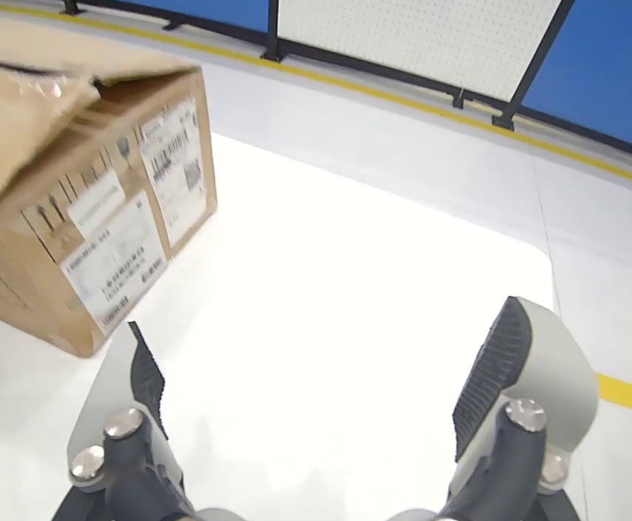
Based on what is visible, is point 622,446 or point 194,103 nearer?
point 194,103

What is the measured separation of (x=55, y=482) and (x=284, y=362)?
189 millimetres

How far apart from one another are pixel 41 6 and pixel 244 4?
1.486 metres

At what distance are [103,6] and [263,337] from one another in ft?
10.040

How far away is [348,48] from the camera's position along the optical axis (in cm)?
220.5

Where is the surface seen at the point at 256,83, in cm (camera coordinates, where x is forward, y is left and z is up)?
(207.0, 34.4, 99.7)

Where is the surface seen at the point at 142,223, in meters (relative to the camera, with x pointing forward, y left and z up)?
(0.319, 0.152, 0.031)

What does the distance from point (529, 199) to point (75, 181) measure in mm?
1857

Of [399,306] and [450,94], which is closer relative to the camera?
[399,306]

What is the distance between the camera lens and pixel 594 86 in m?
1.894

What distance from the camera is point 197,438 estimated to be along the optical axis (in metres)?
0.281

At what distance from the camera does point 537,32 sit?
1.828 meters

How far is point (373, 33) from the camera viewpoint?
210.5 centimetres

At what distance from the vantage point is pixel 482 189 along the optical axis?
166.1cm

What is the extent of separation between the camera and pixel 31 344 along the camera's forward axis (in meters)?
0.312

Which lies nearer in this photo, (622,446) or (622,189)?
(622,446)

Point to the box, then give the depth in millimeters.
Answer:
(16,191), 213 millimeters

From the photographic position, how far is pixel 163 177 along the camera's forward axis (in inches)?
12.81
